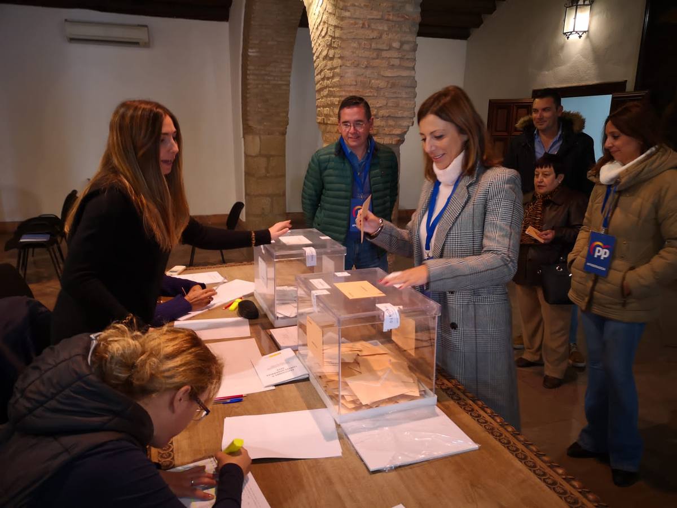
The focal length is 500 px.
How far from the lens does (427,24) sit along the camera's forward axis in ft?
27.5

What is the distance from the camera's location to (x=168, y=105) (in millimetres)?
8008

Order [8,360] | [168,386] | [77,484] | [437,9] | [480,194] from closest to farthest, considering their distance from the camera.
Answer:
[77,484] → [168,386] → [8,360] → [480,194] → [437,9]

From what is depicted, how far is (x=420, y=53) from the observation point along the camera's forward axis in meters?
8.84

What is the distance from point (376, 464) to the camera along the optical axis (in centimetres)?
117

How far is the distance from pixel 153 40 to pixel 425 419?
7.93 m

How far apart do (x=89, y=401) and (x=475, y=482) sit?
83cm

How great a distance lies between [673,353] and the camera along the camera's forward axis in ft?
12.6

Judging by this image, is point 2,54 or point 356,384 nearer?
point 356,384

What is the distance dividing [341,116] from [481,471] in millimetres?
2250

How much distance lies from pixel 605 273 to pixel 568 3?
569cm

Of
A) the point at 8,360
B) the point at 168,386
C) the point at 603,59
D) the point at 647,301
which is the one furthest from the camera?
the point at 603,59

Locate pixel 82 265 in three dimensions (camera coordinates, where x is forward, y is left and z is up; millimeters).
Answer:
(1536, 791, -34)

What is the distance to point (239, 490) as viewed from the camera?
103 centimetres

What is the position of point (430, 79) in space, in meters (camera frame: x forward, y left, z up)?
(9.05, -1.67, 3.16)

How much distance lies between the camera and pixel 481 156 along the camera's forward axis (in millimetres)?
1667

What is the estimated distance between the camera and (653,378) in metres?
3.43

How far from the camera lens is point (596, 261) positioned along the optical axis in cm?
224

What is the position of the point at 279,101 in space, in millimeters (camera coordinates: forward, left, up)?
(7203, 853, 2200)

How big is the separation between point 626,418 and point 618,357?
0.30 meters

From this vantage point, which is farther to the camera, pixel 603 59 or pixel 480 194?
pixel 603 59

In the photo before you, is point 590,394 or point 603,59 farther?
point 603,59

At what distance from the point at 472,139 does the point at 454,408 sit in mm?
853
